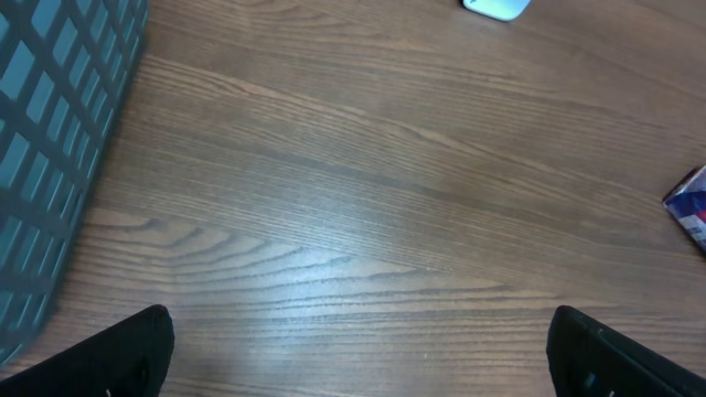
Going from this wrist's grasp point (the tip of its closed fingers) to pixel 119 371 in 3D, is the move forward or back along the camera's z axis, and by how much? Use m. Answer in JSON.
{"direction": "back", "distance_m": 0.019}

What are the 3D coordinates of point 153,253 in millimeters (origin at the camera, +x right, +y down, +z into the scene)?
(-171, 46, 303)

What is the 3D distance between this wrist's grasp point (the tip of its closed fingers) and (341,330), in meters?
0.248

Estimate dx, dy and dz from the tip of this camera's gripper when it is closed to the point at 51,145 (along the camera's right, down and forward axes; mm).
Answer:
(-180, -66, 117)

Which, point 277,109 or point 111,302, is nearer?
point 111,302

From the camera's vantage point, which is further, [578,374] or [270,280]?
[270,280]

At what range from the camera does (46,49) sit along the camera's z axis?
187mm

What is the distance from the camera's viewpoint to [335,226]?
1.161 ft

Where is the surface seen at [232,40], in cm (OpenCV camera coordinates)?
(-13.1, -17.1, 38.3)

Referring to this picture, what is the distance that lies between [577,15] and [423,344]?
22.18 inches

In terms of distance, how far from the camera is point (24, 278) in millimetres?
219

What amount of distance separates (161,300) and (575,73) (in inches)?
23.57

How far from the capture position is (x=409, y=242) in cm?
37.1

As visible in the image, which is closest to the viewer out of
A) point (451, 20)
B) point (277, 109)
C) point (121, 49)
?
point (121, 49)

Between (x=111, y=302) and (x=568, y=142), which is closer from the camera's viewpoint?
(x=111, y=302)

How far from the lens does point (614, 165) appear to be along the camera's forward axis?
0.487 metres

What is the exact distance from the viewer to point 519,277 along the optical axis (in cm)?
39.5

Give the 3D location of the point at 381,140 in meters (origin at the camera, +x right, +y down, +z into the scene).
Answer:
(0.030, -0.065, 0.396)

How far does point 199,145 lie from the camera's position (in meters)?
0.340

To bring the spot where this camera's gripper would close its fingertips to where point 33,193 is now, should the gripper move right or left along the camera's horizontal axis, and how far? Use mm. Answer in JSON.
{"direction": "left", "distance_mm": 186}

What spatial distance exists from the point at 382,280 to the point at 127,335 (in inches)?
11.34

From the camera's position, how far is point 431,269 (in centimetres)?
36.9

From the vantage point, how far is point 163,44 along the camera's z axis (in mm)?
360

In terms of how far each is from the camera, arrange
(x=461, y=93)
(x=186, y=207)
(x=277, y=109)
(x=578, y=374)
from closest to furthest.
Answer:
(x=578, y=374)
(x=186, y=207)
(x=277, y=109)
(x=461, y=93)

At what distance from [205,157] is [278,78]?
11.7 cm

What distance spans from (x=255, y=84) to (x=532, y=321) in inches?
15.34

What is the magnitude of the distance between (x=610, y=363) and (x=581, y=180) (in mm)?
467
